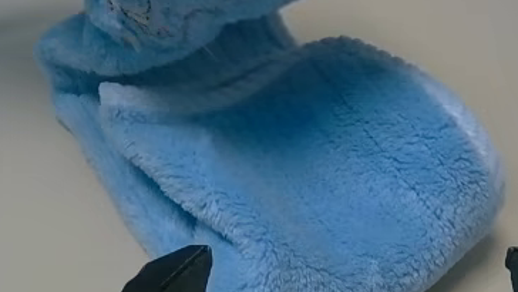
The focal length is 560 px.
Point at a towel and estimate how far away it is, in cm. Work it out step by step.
Pixel: (336, 177)
Edge pixels: (80, 144), (454, 96)
Span in pixels = sqrt((454 - 80)^2 + (144 - 96)^2) = 377 px
Physical span: about 14.6 cm
Distance = focal length * physical span / span in pixels = 560 * 14.6 / 377 = 21.7 cm
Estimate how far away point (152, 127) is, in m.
0.210
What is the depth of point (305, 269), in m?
0.173
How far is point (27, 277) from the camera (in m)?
0.183
